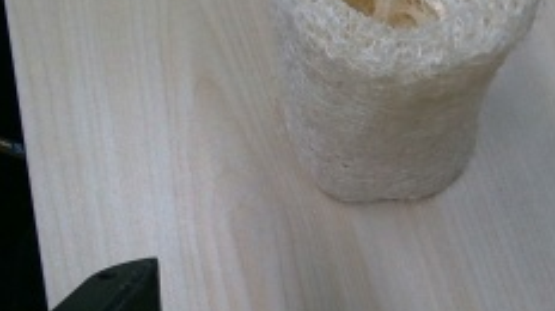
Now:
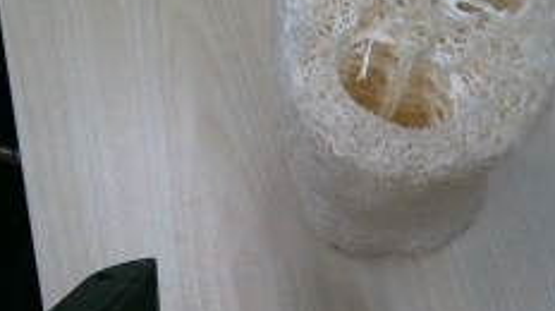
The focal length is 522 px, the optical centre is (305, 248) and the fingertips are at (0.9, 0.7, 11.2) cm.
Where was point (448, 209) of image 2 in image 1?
[439, 135]
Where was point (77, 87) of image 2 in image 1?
[78, 53]
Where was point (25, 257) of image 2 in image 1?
[26, 238]
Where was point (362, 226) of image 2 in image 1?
[356, 160]
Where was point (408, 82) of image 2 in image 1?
out of view
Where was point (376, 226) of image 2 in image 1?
[370, 159]
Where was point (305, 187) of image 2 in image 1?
[299, 125]
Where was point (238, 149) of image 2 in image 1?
[234, 107]
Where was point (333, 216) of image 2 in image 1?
[328, 152]
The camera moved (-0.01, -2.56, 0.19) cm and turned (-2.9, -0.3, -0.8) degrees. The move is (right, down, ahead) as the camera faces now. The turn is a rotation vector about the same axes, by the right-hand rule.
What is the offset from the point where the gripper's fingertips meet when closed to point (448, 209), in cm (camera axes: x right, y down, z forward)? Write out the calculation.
In image 1: (439, 135)
Lens distortion: small
Corrected for the turn = (439, 135) rotated by (2.9, 0.3, 0.8) degrees = (445, 109)
Shift in y = 109 - 209 = -100 px
Pixels from centre = 109 - 248 = -139 px
Depth = (focal length · move down - pixels from centre · move ahead) / shift = (522 · (-2.56) - (-139) · 0.19) / (-100) = (-1336.32 - (-26.41)) / (-100) = -1309.91 / (-100) = 13.1 cm
Right of the camera = (x - centre x) · depth / focal length = (448 - 305) · 13.1 / 522 = 3.6 cm
Down from the camera = (y - centre y) · depth / focal length = (209 - 248) · 13.1 / 522 = -1.0 cm
Offset = (right, down, depth) - fingertips = (3.6, -1.0, 13.1) - (0.9, 0.7, 11.2) = (2.7, -1.7, 1.9) cm
Would the fingertips close on that exact spot? no
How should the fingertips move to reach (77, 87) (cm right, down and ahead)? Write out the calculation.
In image 1: (78, 53)
Lens distortion: small
Corrected for the turn = (78, 53) rotated by (2.9, 0.3, 0.8) degrees = (80, 20)
Shift in y = 20 - 87 = -67 px
Pixels from centre = 20 - 248 = -228 px
Depth = (focal length · move down - pixels from centre · move ahead) / shift = (522 · (-2.56) - (-228) · 0.19) / (-67) = (-1336.32 - (-43.32)) / (-67) = -1293 / (-67) = 19.3 cm
Right of the camera = (x - centre x) · depth / focal length = (77 - 305) · 19.3 / 522 = -8.4 cm
Down from the camera = (y - centre y) · depth / focal length = (87 - 248) · 19.3 / 522 = -6.0 cm
Offset = (right, down, depth) - fingertips = (-8.4, -6.0, 19.3) - (0.9, 0.7, 11.2) = (-9.3, -6.7, 8.1) cm
Would the fingertips close on that exact spot? no
